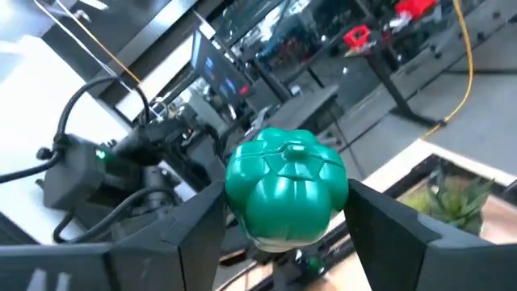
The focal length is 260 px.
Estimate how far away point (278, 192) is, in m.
0.088
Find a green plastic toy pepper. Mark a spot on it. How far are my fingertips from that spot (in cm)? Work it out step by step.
Where the fingertips would meet: pixel (289, 191), depth ≈ 10.9 cm
Green plastic toy pepper: pixel (286, 170), depth ≈ 9.1 cm
Ahead = object depth − fingertip depth = 9.1 − 10.9 = -1.8 cm
Right of the fingertips ≈ -0.3 cm
Down from the fingertips ≈ -1.0 cm
Total distance = √(ahead² + right² + down²) = √((-1.8)² + (-0.3)² + (-1.0)²) = 2.1 cm
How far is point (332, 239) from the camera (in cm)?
57.4
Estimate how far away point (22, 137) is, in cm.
270.9
